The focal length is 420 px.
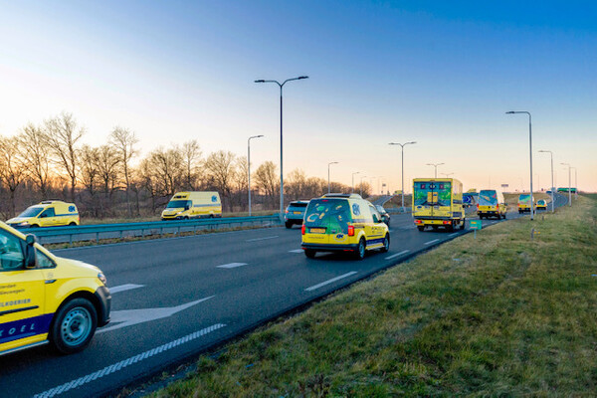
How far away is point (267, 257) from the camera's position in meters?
13.4

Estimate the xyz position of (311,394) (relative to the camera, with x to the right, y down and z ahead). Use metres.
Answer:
(0.12, 1.69, 3.63)

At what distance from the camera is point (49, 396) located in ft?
12.3

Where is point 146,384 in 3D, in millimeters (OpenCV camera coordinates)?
(-1454, 1778, 4031)

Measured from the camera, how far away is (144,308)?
22.8 feet

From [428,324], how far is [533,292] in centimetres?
332

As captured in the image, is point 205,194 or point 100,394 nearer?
point 100,394

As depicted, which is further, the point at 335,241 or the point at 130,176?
the point at 130,176

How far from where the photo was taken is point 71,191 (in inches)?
1769

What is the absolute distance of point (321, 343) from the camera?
4.95 m

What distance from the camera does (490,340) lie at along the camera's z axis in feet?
16.7

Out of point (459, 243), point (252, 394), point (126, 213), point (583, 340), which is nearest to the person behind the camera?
point (252, 394)

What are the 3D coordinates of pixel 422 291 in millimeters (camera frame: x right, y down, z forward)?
(2291, 1702, 7781)

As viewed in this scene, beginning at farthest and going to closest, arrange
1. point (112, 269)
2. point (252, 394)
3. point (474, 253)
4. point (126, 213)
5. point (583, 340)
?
point (126, 213) > point (474, 253) > point (112, 269) > point (583, 340) > point (252, 394)

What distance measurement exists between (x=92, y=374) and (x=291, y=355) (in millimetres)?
2028

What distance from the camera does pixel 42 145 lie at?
1672 inches

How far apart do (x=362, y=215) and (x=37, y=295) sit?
10147mm

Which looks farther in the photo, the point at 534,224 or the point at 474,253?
the point at 534,224

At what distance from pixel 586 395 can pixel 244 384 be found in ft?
10.1

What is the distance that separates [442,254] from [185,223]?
50.2 ft

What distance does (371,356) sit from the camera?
14.9 ft

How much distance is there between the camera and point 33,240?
440cm

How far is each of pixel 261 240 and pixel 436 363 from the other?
15.4m
